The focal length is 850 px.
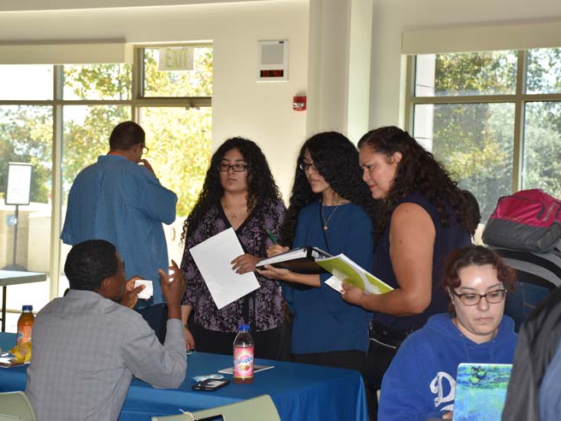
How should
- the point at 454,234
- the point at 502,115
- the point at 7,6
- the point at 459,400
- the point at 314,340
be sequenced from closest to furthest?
the point at 459,400 < the point at 454,234 < the point at 314,340 < the point at 502,115 < the point at 7,6

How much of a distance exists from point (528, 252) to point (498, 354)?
0.72 meters

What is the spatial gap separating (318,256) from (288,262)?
0.49ft

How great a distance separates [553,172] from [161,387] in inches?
206

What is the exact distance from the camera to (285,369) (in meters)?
3.27

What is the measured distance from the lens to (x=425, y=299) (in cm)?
277

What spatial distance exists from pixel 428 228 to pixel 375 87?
518 cm

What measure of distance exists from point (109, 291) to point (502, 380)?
1399mm

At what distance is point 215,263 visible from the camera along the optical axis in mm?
3776

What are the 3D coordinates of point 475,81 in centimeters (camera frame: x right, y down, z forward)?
(173, -114, 758)

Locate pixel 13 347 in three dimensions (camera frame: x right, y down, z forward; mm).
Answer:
(-1165, 598, 3712)

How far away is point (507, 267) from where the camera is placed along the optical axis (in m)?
2.49

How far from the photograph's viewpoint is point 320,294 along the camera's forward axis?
131 inches

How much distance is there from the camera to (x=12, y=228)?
31.0 ft

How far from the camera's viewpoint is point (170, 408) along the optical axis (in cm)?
298

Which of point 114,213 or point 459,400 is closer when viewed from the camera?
point 459,400

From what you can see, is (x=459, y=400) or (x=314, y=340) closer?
(x=459, y=400)

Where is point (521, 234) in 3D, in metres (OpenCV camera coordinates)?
(0.87, 0.09, 3.10)

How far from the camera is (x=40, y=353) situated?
2786mm

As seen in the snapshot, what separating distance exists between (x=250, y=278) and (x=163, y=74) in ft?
17.6

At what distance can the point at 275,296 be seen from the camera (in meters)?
3.81

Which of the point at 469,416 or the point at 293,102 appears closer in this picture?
the point at 469,416

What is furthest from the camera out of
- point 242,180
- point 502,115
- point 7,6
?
point 7,6
